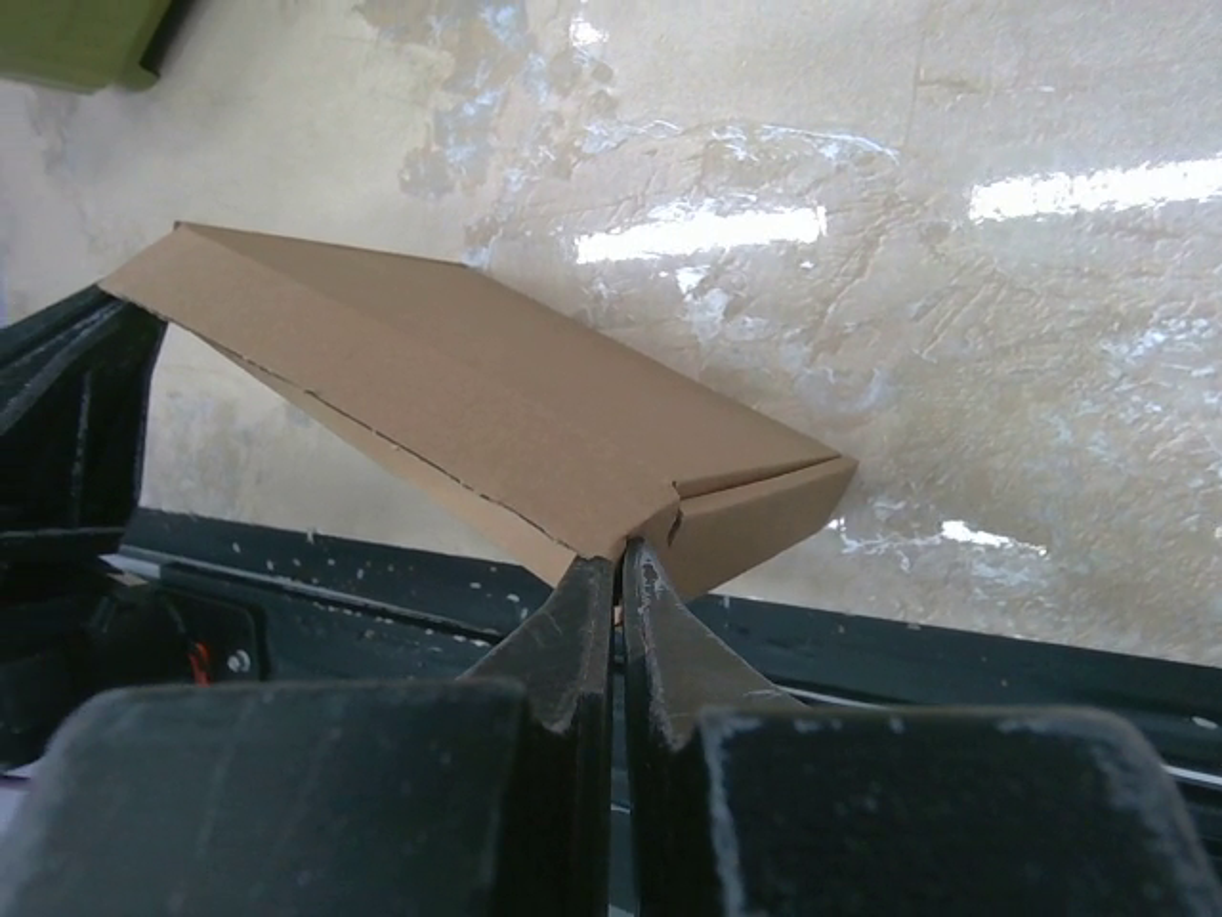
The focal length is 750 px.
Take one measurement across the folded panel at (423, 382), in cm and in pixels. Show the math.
True span ≈ 21.8 cm
Edge pixels: (151, 247), (772, 555)
Apparent span = √((772 − 151)² + (555 − 247)²) = 693 px
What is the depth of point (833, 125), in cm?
25.0
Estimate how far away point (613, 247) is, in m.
0.303
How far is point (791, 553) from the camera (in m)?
0.281
